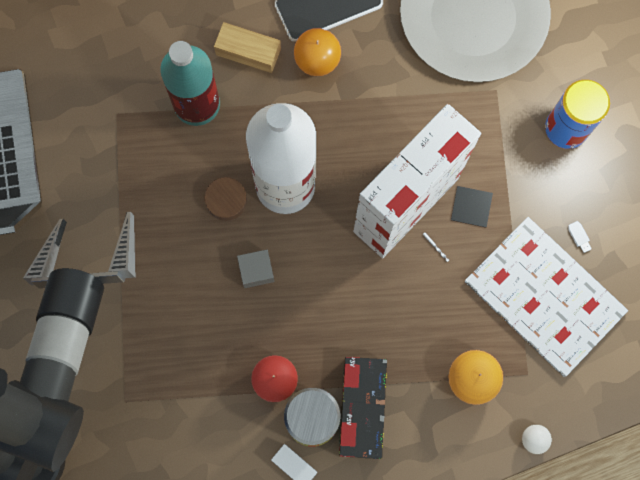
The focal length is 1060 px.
The distance from the camera to pixel (x=240, y=199) is 1.54 m.
In camera coordinates, the book at (x=546, y=296) has a depth of 1.53 m.
Measured from the camera, the can at (x=577, y=113) is 1.47 m away.
In this image, the depth of the block at (x=247, y=47) is roughly 1.58 m.
Pixel (x=219, y=214) has a depth from the camera of 1.54 m.
From the viewpoint of this photo, the tile at (x=471, y=206) is 1.56 m away.
By my estimate, pixel (x=83, y=236) is 1.55 m from the camera.
By my estimate, pixel (x=429, y=300) is 1.53 m from the camera.
